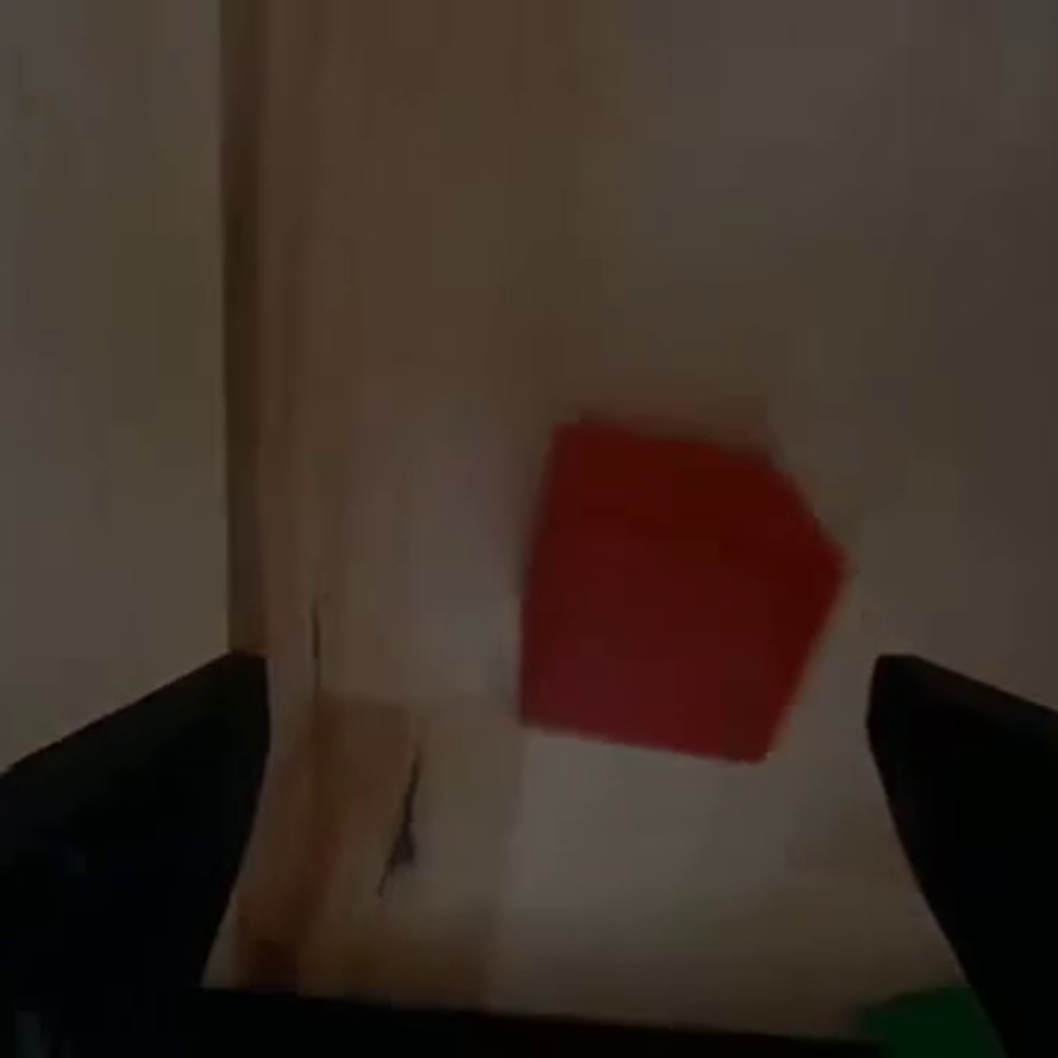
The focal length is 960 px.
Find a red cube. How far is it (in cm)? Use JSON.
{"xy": [677, 589], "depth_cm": 11.1}
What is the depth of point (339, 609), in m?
0.143
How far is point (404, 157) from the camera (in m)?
0.115
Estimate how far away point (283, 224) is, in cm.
11.8
